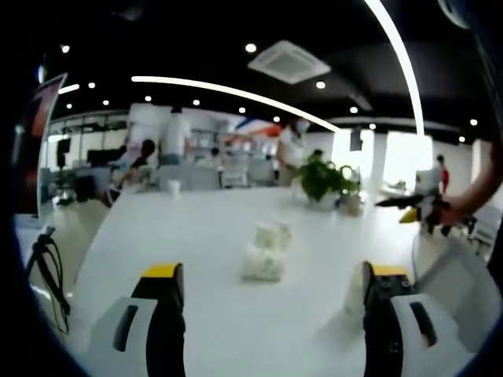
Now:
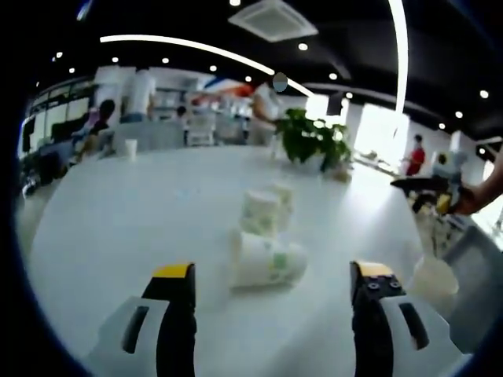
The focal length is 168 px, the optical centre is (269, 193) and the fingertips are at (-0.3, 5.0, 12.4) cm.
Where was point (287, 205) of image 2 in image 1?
[287, 233]
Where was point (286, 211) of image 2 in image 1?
[286, 238]
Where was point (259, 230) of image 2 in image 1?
[265, 252]
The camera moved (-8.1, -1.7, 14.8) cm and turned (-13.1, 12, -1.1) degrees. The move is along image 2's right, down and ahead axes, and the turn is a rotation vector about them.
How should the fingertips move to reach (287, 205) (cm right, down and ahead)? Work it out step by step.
Same point in image 1: (287, 233)
Lens distortion: small
Without the rotation = (287, 233) rotated by (13.1, -12, 1.1) degrees = (251, 194)
Shift in x = 251 − 287 = -36 px
Pixels from centre = 251 − 269 = -18 px
Depth = (focal length × move right − pixels from centre × move ahead) ÷ shift = (168 × (-8.1) − (-18) × 14.8) ÷ (-36) = (-1360.8 − (-266.4)) ÷ (-36) = -1094.4 ÷ (-36) = 30.4 cm
Right of the camera = (x − centre x) × depth ÷ focal length = (287 − 269) × 30.4 ÷ 168 = 3.3 cm
Down from the camera = (y − centre y) × depth ÷ focal length = (205 − 193) × 30.4 ÷ 168 = 2.2 cm
From the fingertips = (right, down, depth) − fingertips = (3.3, 2.2, 30.4) − (-0.3, 5.0, 12.4) = (3.6, -2.8, 18.0) cm
Between the fingers? no
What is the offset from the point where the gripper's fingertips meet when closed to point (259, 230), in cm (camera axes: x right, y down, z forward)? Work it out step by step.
Same point in image 1: (265, 252)
Lens distortion: small
Without the rotation = (265, 252) rotated by (13.1, -12, 1.1) degrees = (229, 212)
Shift in x = 229 − 259 = -30 px
Pixels from centre = 229 − 269 = -40 px
Depth = (focal length × move right − pixels from centre × move ahead) ÷ shift = (168 × (-8.1) − (-40) × 14.8) ÷ (-30) = (-1360.8 − (-592)) ÷ (-30) = -768.8 ÷ (-30) = 25.6 cm
Right of the camera ≈ -1.5 cm
Down from the camera ≈ 5.8 cm
From the fingertips = (right, down, depth) − fingertips = (-1.5, 5.8, 25.6) − (-0.3, 5.0, 12.4) = (-1.2, 0.8, 13.2) cm
Between the fingers? no
